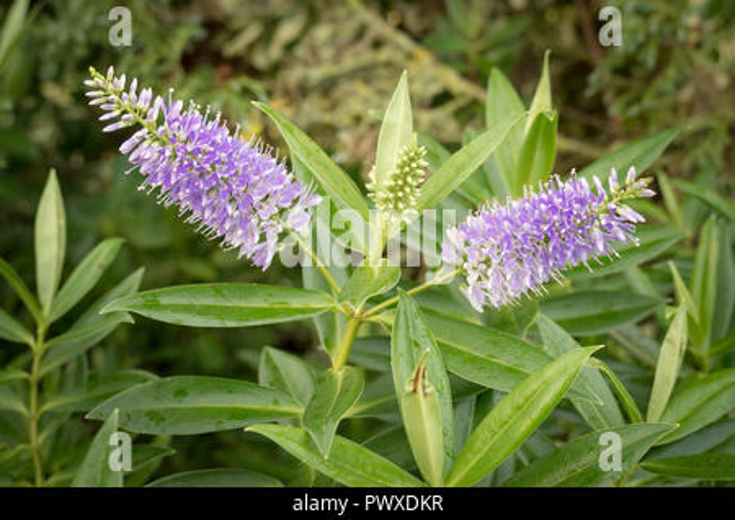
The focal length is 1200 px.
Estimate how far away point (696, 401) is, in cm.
39.2
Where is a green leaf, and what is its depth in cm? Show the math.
Location: (224, 304)
Edges: (103, 309), (334, 303)
Size in pixels = √((334 - 103)² + (309 - 303)²) = 231 px
Physical size ≈ 7.0 cm
Depth = focal length · physical size / size in pixels = 1200 · 7.0 / 231 = 36.4 cm
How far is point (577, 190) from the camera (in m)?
0.34
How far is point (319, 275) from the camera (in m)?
0.42
